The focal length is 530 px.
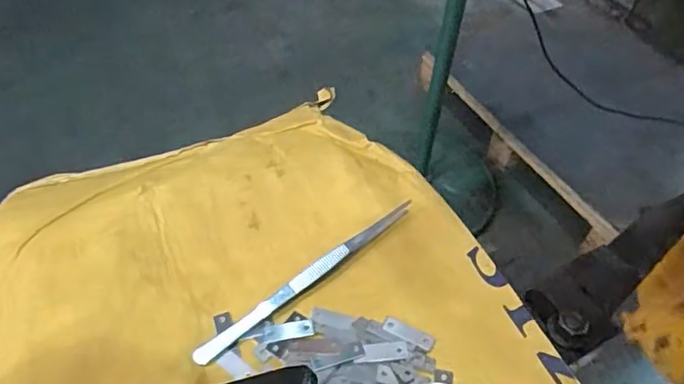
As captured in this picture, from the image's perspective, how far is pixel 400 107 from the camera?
1.547 metres

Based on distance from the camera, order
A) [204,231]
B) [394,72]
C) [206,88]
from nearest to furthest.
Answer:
[204,231] → [394,72] → [206,88]

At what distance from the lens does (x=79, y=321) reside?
1.165 feet

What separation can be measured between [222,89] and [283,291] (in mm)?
1500

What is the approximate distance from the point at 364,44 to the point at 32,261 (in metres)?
1.439

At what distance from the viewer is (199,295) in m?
0.380

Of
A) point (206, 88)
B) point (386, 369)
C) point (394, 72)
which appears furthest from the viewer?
point (206, 88)

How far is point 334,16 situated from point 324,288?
1.550 metres

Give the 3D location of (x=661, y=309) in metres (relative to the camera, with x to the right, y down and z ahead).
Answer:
(0.119, 0.044, 0.206)

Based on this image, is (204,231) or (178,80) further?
(178,80)

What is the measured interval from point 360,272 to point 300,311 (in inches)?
2.19

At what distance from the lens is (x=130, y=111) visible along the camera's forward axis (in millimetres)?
1828

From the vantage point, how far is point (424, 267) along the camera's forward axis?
15.90 inches

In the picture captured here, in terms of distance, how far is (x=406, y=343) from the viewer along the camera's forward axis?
0.360 m

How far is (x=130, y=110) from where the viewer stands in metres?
1.827

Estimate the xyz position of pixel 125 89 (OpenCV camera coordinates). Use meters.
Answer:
(-0.753, -0.356, 1.823)

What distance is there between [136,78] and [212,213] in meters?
1.572

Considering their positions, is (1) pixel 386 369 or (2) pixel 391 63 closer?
(1) pixel 386 369

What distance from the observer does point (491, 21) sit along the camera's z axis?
172.3cm

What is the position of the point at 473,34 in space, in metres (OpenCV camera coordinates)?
(0.419, -0.505, 1.729)

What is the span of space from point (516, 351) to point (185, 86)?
1.654 meters

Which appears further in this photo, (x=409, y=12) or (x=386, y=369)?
(x=409, y=12)

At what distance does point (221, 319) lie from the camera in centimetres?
37.3
